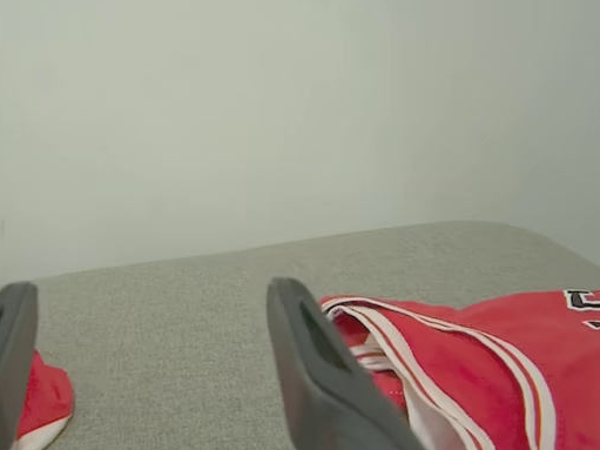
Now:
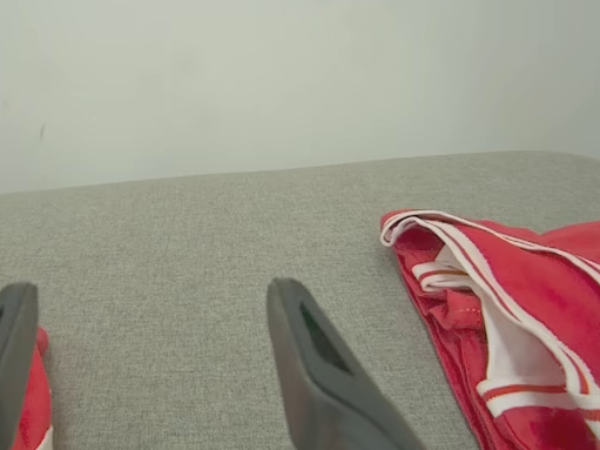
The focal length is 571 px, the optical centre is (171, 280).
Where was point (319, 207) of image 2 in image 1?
[264, 291]
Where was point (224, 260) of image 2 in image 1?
[176, 350]
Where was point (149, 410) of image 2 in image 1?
out of view
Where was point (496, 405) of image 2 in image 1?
out of view
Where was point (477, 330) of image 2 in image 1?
[401, 410]
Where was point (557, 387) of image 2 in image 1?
out of view
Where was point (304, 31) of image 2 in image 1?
[244, 121]
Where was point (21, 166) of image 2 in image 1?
out of view
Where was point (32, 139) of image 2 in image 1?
out of view
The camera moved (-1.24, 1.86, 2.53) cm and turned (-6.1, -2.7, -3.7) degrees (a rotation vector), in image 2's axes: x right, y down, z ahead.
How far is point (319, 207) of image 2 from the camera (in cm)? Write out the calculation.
Match in image 1: (264, 291)
Lens distortion: small
Corrected for the turn = (264, 291) rotated by (6.1, 2.7, 3.7) degrees = (293, 237)
Parallax in y = 237 - 207 = 30 px
Pixels from centre = 237 - 280 = -43 px
Depth = (focal length × move down - pixels from centre × move ahead) / parallax = (571 × 1.86 - (-43) × 2.53) / 30 = (1062.06 - (-108.79)) / 30 = 1170.85 / 30 = 39.0 cm
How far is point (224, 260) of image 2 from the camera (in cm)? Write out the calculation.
Match in image 1: (176, 350)
Lens distortion: small
Corrected for the turn = (176, 350) rotated by (6.1, 2.7, 3.7) degrees = (200, 290)
Parallax in y = 290 - 260 = 30 px
Pixels from centre = 290 - 280 = 10 px
Depth = (focal length × move down - pixels from centre × move ahead) / parallax = (571 × 1.86 - 10 × 2.53) / 30 = (1062.06 - 25.3) / 30 = 1036.76 / 30 = 34.6 cm
